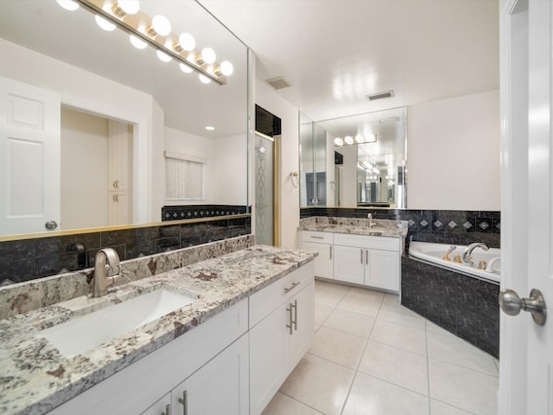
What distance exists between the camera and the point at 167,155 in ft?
4.48

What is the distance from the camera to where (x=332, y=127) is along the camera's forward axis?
3768 mm

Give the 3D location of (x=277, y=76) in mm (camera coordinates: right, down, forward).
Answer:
(14, -1361, 2375)

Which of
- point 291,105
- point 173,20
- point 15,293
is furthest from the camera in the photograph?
point 291,105

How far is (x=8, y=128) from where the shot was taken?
0.83m

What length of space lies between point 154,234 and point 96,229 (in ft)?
0.88

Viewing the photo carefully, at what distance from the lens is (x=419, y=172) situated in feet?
10.4

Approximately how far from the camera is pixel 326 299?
9.09ft

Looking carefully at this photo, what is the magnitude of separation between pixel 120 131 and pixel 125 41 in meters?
0.50

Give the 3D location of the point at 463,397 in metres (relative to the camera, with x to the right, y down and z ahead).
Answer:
(1.14, 1.16, 1.38)

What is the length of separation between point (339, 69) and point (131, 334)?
2587 millimetres

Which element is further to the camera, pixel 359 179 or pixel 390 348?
pixel 359 179

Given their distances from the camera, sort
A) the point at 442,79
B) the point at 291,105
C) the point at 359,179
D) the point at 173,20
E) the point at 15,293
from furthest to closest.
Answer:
the point at 359,179 → the point at 291,105 → the point at 442,79 → the point at 173,20 → the point at 15,293

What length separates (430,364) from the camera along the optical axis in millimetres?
1656

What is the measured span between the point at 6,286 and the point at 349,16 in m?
2.33

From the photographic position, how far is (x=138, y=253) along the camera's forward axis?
47.1 inches

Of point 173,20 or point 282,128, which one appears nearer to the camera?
point 173,20

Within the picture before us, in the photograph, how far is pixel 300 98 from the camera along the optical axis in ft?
9.55

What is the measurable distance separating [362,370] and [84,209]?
6.36 ft

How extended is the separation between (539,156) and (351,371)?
1.67m

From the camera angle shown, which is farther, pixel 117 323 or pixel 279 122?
pixel 279 122

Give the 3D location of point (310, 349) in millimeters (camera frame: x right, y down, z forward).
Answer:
(279, 1150, 1852)

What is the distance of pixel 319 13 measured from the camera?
62.2 inches
